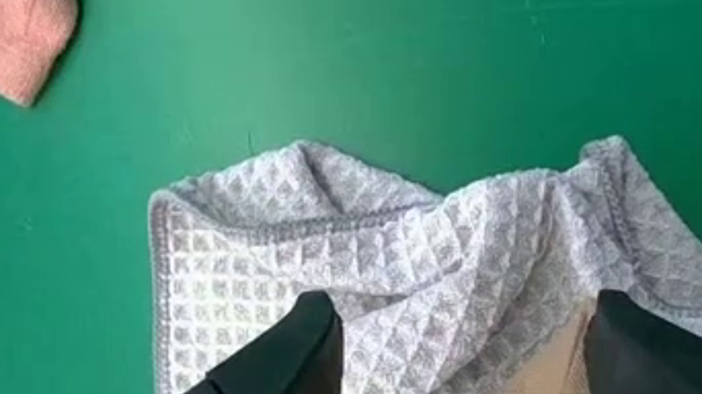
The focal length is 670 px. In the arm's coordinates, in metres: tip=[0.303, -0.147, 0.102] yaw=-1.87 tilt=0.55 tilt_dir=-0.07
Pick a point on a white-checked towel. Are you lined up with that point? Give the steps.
White-checked towel: at (415, 265)
Going straight down, the gripper lands at: (473, 332)
Gap right in the image ~ -0.015 m
Gap up in the image ~ 0.017 m
Image right, in the arm's axes = (cos(yaw), sin(yaw)) = (cos(-1.87), sin(-1.87)) = (-0.295, -0.956)
Image up, in the arm's axes = (-sin(yaw), cos(yaw)) = (0.956, -0.295)
Move = gap right * image right + gap up * image up = -0.015 * (-0.295, -0.956) + 0.017 * (0.956, -0.295) = (0.021, 0.009) m
Goal = tip + move = (0.303, -0.147) + (0.021, 0.009) = (0.324, -0.138) m
Length of the move = sqrt(0.021**2 + 0.009**2) = 0.023 m
Lined up (within 0.02 m)? 0.023 >= 0.02, so no
